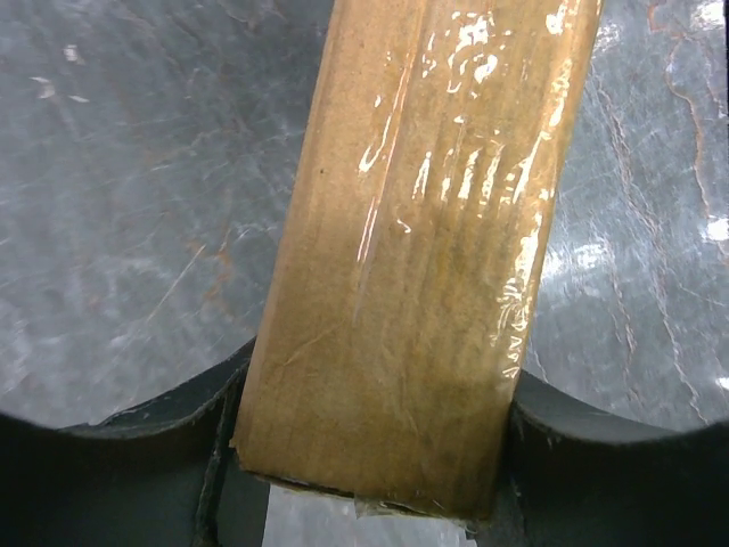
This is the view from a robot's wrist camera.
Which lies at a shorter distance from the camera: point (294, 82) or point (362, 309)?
Point (362, 309).
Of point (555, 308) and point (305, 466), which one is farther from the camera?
Point (555, 308).
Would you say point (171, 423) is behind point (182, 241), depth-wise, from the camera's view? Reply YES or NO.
NO.
